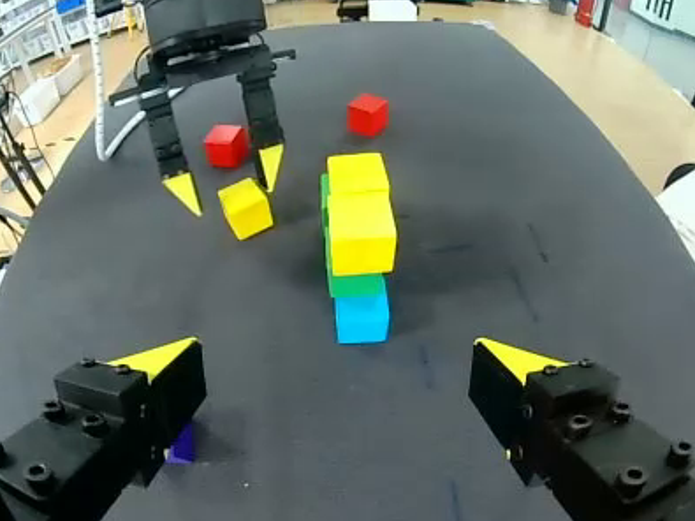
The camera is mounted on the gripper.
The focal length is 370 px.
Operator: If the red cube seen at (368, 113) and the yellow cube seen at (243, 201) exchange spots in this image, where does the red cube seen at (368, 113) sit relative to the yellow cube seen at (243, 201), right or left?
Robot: Left
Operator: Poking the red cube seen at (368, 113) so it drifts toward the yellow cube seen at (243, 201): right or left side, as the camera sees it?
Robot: Right
